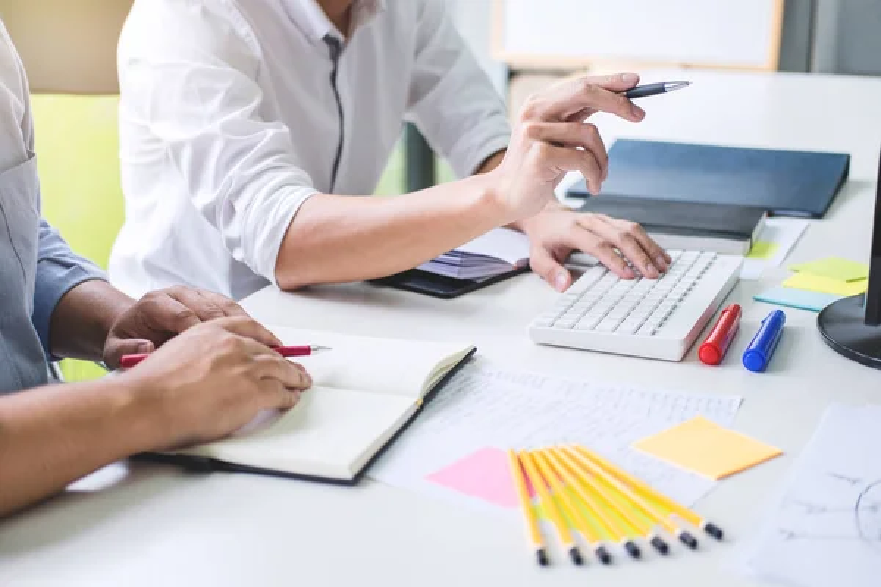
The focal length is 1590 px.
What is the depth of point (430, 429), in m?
1.096
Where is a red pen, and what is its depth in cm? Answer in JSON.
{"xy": [279, 349], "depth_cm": 117.3}
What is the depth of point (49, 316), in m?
1.387
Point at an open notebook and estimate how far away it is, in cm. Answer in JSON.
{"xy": [338, 407], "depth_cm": 110.0}
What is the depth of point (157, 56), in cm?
148.8
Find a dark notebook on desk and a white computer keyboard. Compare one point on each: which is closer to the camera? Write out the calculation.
Dark notebook on desk: at (724, 175), depth ≈ 175.6 cm
White computer keyboard: at (640, 308), depth ≈ 129.2 cm
Depths: 129.2 < 175.6
Answer: white computer keyboard
